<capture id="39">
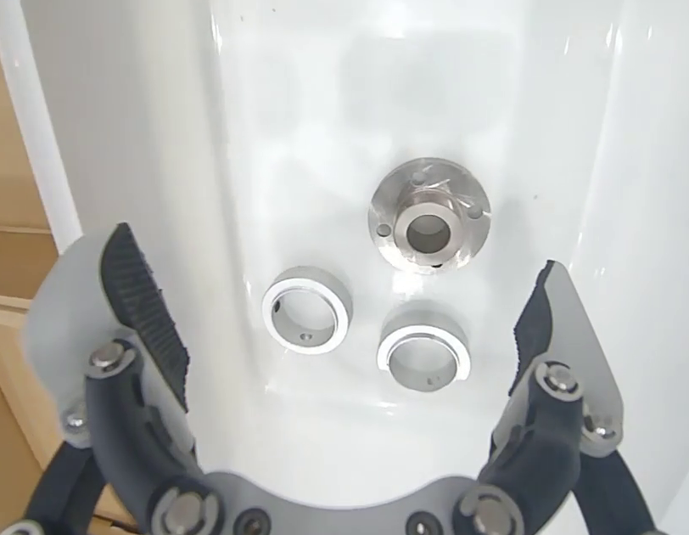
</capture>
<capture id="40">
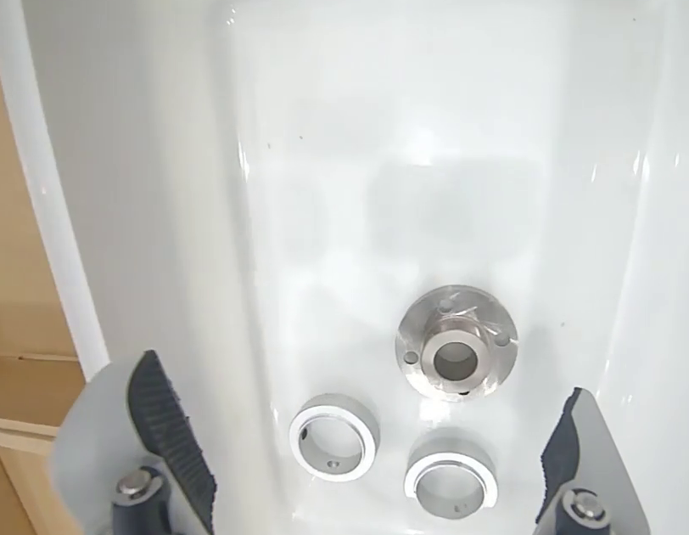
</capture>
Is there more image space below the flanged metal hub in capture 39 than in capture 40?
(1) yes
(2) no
1
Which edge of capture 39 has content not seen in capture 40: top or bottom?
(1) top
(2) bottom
2
